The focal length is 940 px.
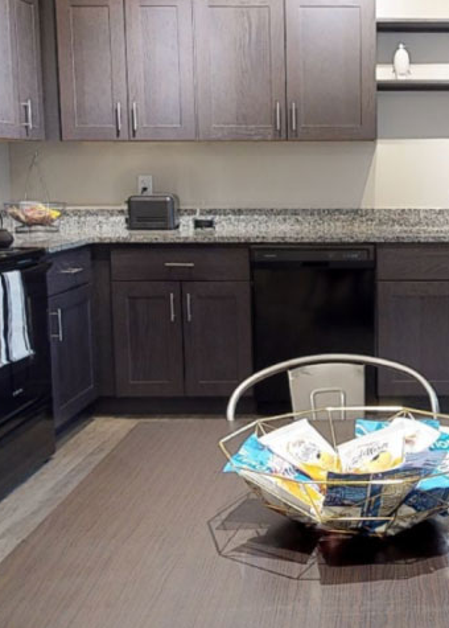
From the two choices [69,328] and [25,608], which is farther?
[69,328]

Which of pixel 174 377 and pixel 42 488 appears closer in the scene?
pixel 42 488

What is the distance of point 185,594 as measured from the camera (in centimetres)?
115

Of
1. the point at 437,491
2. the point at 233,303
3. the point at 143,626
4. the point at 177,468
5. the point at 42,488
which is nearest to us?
the point at 143,626

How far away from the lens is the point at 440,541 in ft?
4.30

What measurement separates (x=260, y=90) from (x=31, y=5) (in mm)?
1299

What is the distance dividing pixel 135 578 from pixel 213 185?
14.2ft

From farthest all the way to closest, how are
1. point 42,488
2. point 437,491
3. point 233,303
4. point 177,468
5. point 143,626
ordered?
point 233,303
point 42,488
point 177,468
point 437,491
point 143,626

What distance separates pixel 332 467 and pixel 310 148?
416 cm

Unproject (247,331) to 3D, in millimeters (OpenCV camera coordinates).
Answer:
(120, 89, 4870)

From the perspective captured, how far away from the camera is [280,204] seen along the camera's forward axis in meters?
5.41

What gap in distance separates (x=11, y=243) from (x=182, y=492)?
260cm

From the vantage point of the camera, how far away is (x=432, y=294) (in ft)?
15.8

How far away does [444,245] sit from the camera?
4769 millimetres

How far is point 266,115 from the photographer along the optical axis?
16.6 ft

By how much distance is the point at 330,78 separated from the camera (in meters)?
5.01

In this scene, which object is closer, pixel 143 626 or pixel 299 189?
pixel 143 626

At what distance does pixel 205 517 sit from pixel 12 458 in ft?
8.24

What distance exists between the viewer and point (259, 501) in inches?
57.9

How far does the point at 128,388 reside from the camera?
4.98 m

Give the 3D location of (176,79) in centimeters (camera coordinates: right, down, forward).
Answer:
(-26, -126, 504)

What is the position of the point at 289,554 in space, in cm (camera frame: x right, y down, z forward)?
(9, 33, 128)

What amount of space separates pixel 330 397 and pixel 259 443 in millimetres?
956
